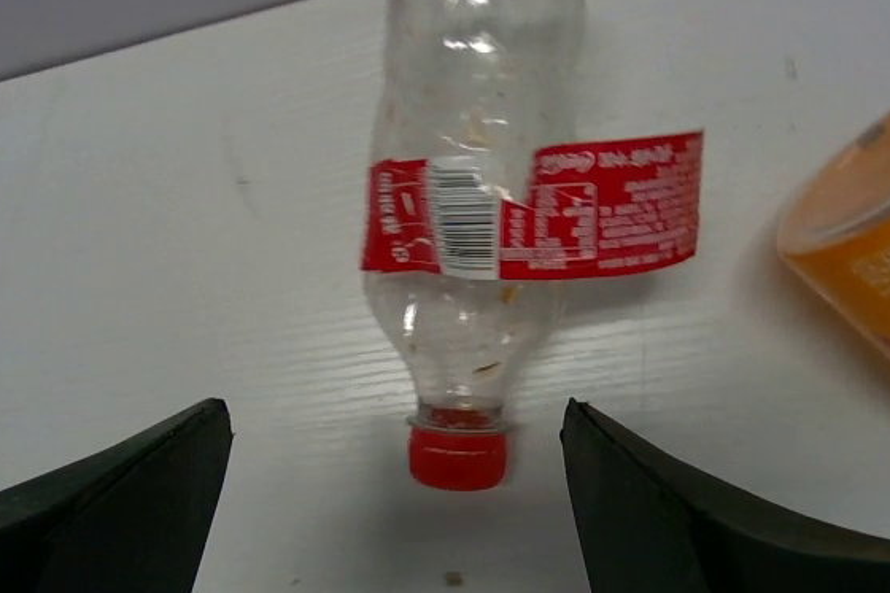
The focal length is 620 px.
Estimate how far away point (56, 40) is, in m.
0.237
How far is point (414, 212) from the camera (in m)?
0.166
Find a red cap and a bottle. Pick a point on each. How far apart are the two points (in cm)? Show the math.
Red cap: at (464, 461), depth ≈ 18.1 cm
Bottle: at (482, 29), depth ≈ 15.8 cm
Offset across the image ≈ 11.4 cm
Depth offset = 18.1 − 15.8 = 2.3 cm
Straight-line distance = √(offset across the image² + depth offset²) = √(11.4² + 2.3²) = 11.6 cm
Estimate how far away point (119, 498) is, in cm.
9.6
